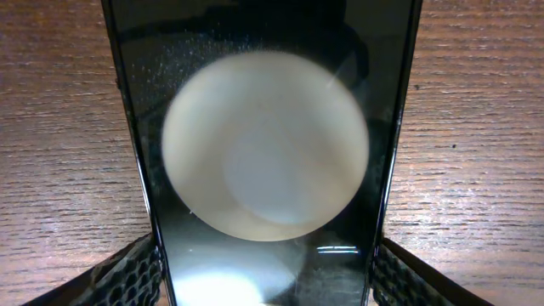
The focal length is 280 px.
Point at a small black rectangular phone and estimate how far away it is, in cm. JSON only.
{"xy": [172, 35], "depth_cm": 6.8}
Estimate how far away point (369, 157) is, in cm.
8.0
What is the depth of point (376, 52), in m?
0.070
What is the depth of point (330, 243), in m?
0.090
